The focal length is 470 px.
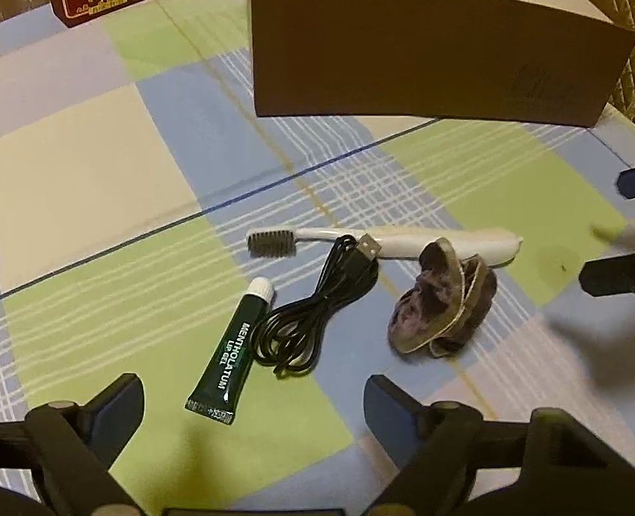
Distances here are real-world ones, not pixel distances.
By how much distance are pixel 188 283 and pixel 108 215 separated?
82 millimetres

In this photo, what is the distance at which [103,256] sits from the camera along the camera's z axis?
275mm

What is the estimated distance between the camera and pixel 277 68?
1.063 feet

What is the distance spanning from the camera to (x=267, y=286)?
26.1 cm

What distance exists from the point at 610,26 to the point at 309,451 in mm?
395

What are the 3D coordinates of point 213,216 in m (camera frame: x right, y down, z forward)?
(-0.068, -0.027, 0.302)

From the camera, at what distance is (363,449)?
222 mm

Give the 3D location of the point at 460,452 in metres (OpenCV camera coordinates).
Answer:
(0.028, 0.036, 0.080)

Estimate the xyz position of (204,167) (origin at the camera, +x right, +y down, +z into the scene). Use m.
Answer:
(-0.080, -0.065, 0.326)

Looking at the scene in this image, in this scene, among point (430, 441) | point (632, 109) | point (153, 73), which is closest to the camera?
point (430, 441)

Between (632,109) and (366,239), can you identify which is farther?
(632,109)

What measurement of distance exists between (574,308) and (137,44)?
459 millimetres

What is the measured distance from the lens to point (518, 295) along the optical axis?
0.937 ft

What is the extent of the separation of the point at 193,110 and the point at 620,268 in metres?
0.33

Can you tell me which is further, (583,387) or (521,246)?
(521,246)

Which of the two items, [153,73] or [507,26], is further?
[153,73]

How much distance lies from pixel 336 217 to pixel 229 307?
9.5cm

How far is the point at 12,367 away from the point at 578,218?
1.339ft

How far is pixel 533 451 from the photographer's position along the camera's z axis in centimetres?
7.8

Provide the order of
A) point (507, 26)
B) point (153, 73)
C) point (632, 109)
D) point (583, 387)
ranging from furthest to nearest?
1. point (632, 109)
2. point (153, 73)
3. point (507, 26)
4. point (583, 387)

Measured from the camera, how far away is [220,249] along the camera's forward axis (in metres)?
0.29

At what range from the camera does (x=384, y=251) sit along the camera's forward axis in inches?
11.30

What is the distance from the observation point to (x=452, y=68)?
0.34 m
